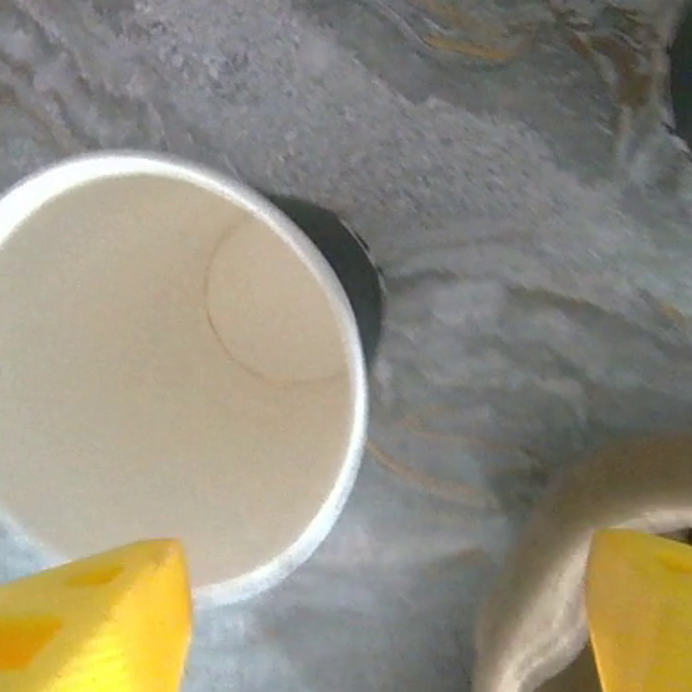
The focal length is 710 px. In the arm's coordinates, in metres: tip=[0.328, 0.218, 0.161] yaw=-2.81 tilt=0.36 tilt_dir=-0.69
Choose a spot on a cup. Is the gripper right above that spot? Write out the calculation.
Cup: at (145, 375)
Going straight down, the gripper lands at: (469, 351)
Gap right in the image ~ -0.083 m
Gap up in the image ~ 0.004 m
Image right, in the arm's axes = (cos(yaw), sin(yaw)) = (cos(-2.81), sin(-2.81)) = (-0.946, -0.326)
Image up, in the arm's axes = (-sin(yaw), cos(yaw)) = (0.326, -0.946)
Move = gap right * image right + gap up * image up = -0.083 * (-0.946, -0.326) + 0.004 * (0.326, -0.946) = (0.080, 0.023) m
Goal = tip + move = (0.328, 0.218) + (0.080, 0.023) = (0.408, 0.241) m
Distance to move = sqrt(0.080**2 + 0.023**2) = 0.083 m
Lined up (within 0.02 m)? 0.083 >= 0.02, so no
